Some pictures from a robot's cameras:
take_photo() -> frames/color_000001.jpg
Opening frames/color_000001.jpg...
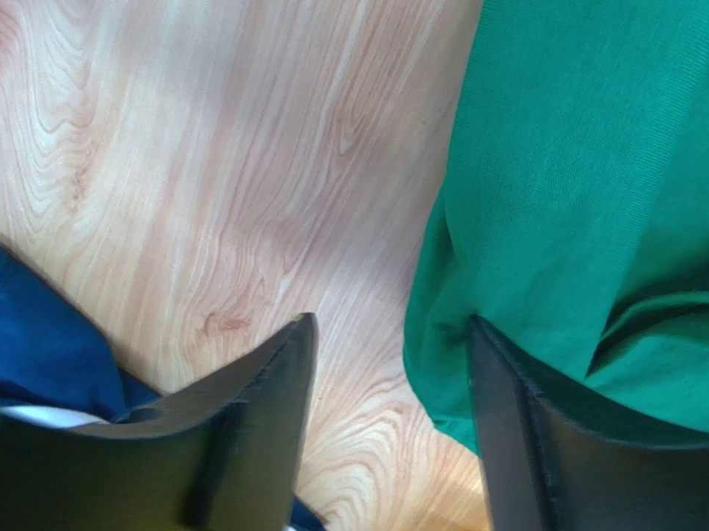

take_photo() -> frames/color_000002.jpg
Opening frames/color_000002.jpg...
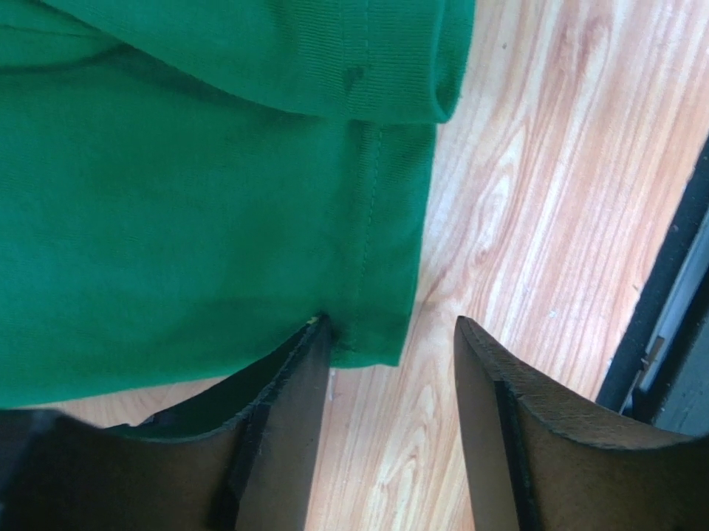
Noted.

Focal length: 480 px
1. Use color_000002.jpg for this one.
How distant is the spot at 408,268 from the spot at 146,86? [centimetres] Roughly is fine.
Roughly 8 centimeters in a straight line.
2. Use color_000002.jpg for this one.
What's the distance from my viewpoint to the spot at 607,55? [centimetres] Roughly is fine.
Somewhere near 14 centimeters.
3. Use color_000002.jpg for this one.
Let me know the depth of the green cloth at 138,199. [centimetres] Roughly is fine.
Roughly 13 centimeters from the viewpoint.
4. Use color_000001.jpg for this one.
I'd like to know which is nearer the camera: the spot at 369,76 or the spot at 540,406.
The closer one is the spot at 540,406.
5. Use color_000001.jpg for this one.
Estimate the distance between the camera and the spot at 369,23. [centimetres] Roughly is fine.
Depth: 14 centimeters.
